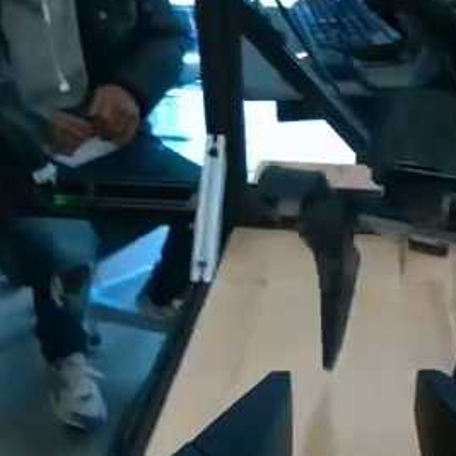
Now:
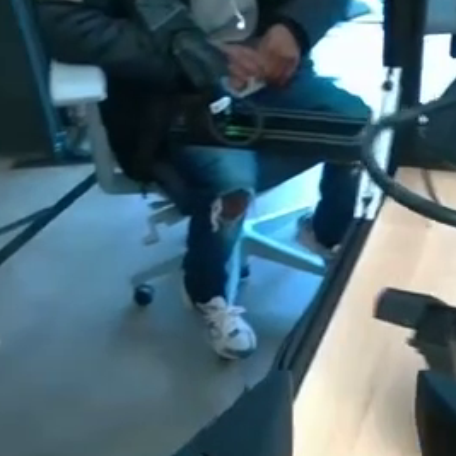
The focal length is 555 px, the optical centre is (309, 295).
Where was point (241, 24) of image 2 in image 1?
[66, 89]
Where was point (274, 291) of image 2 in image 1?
[123, 360]
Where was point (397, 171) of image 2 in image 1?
[231, 233]
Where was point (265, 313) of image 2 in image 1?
[114, 381]
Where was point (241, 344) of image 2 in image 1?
[92, 410]
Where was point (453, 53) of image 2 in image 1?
[280, 118]
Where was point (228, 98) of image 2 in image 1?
[53, 166]
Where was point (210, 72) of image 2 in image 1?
[32, 140]
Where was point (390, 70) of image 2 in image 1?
[214, 138]
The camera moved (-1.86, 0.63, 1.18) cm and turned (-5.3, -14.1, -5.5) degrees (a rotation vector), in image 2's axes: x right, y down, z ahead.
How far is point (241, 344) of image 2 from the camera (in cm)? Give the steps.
Match in image 1: (92, 410)
Lens distortion: small
Corrected for the turn = (92, 410) rotated by (5.3, 14.1, 5.5) degrees = (233, 338)
Disparity in x = 233 - 241 = -8 px, too small to triangulate
Estimated depth ≈ 142.7 cm
